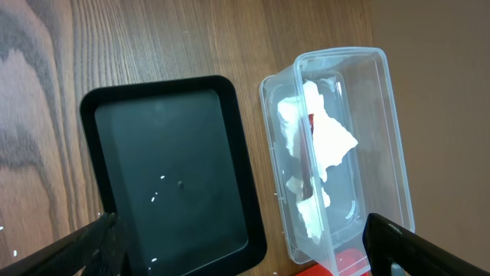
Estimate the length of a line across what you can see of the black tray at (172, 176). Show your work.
Real span: about 19.6 cm
Edge pixels: (102, 195), (248, 164)
Span in the image = sqrt((248 - 102)^2 + (195 - 164)^2) = 149 px
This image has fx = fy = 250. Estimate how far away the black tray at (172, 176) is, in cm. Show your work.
Distance from the camera = focal length * real span / span in the image = 250 * 19.6 / 149 = 32.9 cm
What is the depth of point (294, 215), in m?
0.41
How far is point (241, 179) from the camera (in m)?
0.38
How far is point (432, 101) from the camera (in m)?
0.46
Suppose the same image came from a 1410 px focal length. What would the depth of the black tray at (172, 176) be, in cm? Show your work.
Distance from the camera = focal length * real span / span in the image = 1410 * 19.6 / 149 = 185.5 cm
